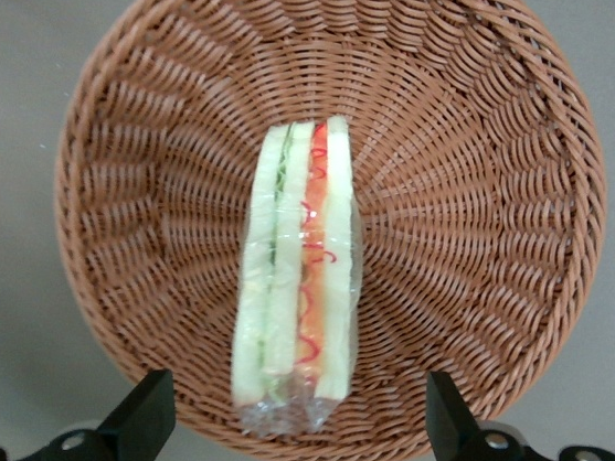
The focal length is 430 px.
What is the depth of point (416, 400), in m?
0.27
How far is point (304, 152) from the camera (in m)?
0.22
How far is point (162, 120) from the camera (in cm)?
25.4
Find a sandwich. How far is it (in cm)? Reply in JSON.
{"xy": [297, 290], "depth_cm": 18.4}
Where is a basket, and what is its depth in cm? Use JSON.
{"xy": [499, 223], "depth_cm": 26.4}
